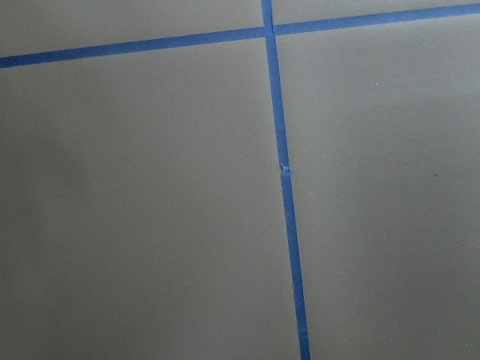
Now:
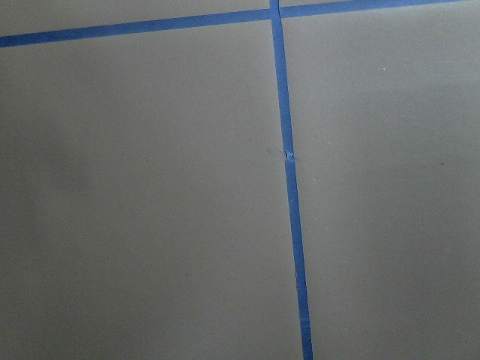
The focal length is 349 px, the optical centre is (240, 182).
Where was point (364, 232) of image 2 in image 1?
[360, 243]
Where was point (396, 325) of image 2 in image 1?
[392, 335]
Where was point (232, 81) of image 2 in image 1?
[228, 97]
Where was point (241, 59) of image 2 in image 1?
[236, 76]
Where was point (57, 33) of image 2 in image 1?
[57, 53]
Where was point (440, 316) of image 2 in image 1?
[436, 325]
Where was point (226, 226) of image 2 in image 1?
[224, 238]
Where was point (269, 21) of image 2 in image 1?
[263, 39]
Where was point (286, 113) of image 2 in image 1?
[281, 128]
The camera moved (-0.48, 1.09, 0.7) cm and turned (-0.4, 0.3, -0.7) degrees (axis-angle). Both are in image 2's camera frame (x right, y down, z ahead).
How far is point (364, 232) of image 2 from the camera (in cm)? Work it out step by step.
Same point in image 1: (360, 243)
Lens distortion: small
Corrected for the turn = (360, 243) rotated by (0.4, -0.3, 0.7) degrees = (357, 242)
Parallax in y = 242 - 232 = 10 px
Pixels from centre = 242 - 182 = 60 px
Depth = (focal length * move down - pixels from centre * move ahead) / parallax = (349 * 1.09 - 60 * 0.7) / 10 = (380.41 - 42) / 10 = 338.41 / 10 = 33.8 cm
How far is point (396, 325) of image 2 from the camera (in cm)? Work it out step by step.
Same point in image 1: (392, 335)
Lens distortion: small
Corrected for the turn = (392, 335) rotated by (0.4, -0.3, 0.7) degrees = (388, 334)
Parallax in y = 334 - 325 = 9 px, too small to triangulate
Estimated depth ≈ 35.6 cm
